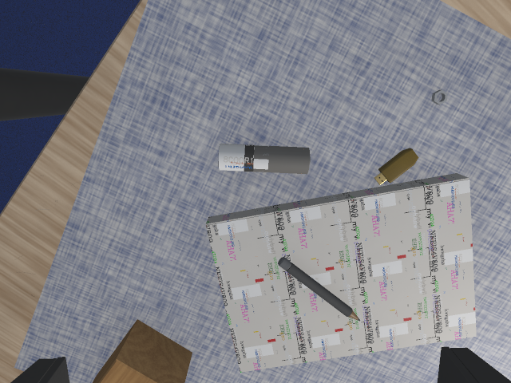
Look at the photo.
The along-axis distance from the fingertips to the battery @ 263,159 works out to 20cm.
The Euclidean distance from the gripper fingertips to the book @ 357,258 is 23cm.
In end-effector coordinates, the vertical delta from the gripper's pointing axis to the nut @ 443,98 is 7cm up.
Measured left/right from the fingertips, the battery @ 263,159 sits 1cm right.
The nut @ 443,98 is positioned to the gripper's right.
